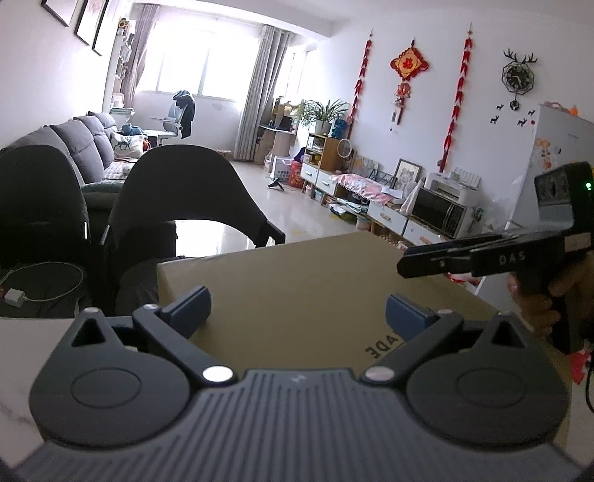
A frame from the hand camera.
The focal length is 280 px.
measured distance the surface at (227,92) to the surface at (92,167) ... 3.32 m.
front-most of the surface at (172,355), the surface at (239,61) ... The surface at (172,355).
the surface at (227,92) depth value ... 4.09 m.
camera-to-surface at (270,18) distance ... 2.87 m.
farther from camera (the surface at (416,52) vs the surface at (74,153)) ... The surface at (416,52).
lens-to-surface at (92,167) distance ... 1.38 m.
